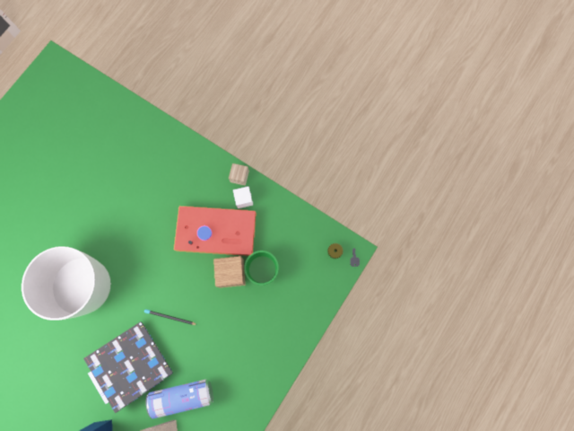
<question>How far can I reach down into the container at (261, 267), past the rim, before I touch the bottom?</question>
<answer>Around 1.7 inches.</answer>
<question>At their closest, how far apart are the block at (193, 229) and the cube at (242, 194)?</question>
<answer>Around 0.4 inches.</answer>
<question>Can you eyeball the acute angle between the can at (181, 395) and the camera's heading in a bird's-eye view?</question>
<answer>Around 78°.</answer>
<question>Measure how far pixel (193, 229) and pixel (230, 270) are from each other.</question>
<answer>Around 5.6 inches.</answer>
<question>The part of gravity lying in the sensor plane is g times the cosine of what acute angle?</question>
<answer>Around 78°.</answer>
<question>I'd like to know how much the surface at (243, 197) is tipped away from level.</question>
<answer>Around 1°.</answer>
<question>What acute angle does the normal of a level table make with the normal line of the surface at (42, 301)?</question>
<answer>Around 85°.</answer>
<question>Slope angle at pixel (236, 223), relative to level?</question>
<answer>Around 0°.</answer>
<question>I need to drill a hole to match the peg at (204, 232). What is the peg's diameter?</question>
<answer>Around 1.3 inches.</answer>
